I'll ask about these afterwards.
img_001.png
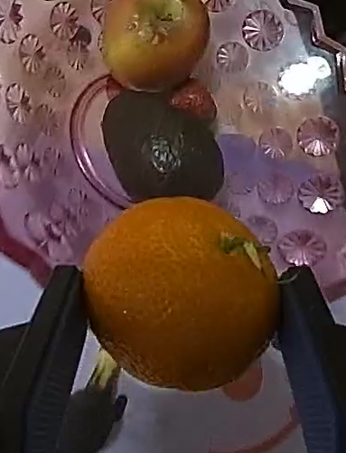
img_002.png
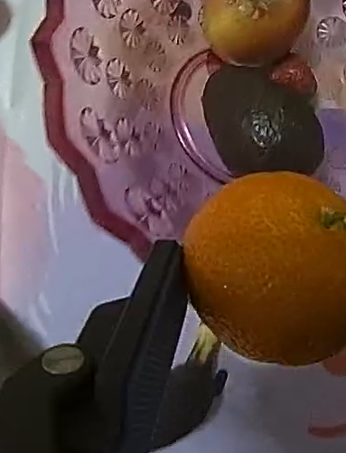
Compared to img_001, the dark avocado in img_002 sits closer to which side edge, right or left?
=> right
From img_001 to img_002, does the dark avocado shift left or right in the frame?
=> right
